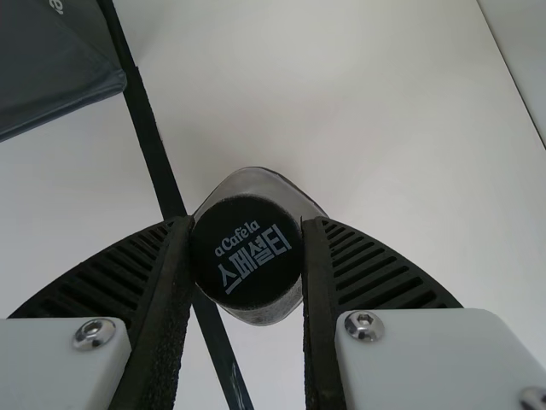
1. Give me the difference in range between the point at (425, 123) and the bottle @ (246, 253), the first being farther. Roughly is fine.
approximately 175 mm
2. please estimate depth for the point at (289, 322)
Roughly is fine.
approximately 271 mm
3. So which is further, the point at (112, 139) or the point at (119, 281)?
the point at (112, 139)
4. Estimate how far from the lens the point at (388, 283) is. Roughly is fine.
approximately 82 mm
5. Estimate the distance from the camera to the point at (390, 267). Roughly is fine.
approximately 87 mm
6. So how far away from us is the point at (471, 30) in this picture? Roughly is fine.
approximately 291 mm
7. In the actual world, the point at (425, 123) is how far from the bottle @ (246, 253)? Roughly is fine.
approximately 239 mm
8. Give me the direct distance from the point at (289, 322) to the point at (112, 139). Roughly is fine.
approximately 216 mm
